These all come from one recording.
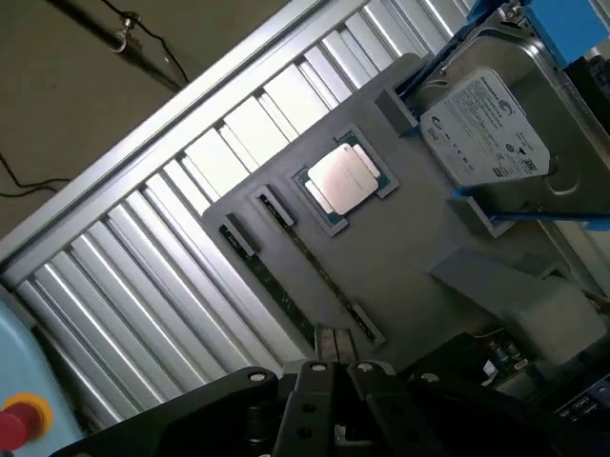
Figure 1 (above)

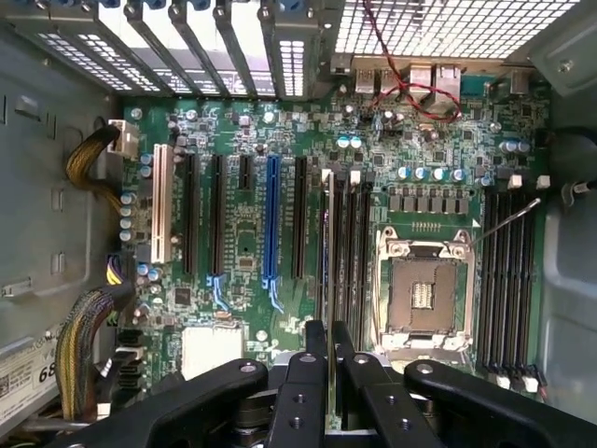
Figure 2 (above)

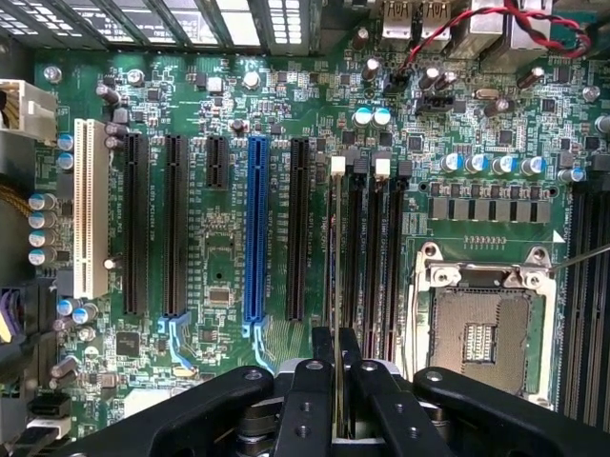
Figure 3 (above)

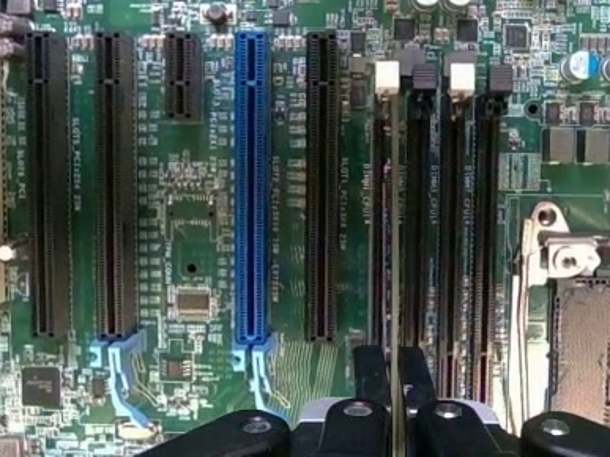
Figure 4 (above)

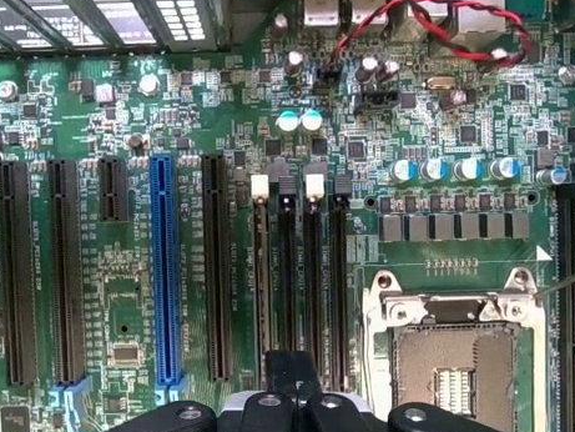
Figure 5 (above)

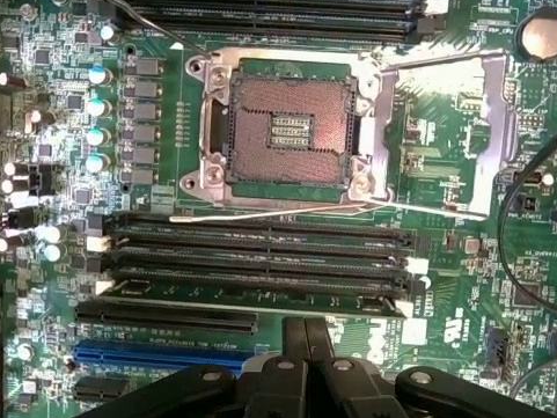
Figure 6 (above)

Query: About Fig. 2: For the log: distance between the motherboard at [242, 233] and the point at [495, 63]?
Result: Going straight from the motherboard at [242, 233] to the point at [495, 63] covers 211 mm.
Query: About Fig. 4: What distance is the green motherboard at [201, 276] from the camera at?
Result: From the lens, the green motherboard at [201, 276] is about 193 mm away.
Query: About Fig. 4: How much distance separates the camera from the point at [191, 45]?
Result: The image puts the point at [191, 45] at a depth of 176 mm.
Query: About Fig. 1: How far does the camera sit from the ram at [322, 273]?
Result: Measured from the camera, the ram at [322, 273] is 292 mm away.
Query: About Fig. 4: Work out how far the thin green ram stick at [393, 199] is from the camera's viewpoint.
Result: The range from the camera to the thin green ram stick at [393, 199] is 181 mm.
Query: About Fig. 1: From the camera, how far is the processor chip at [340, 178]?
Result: From where the picture was taken, the processor chip at [340, 178] is about 272 mm away.
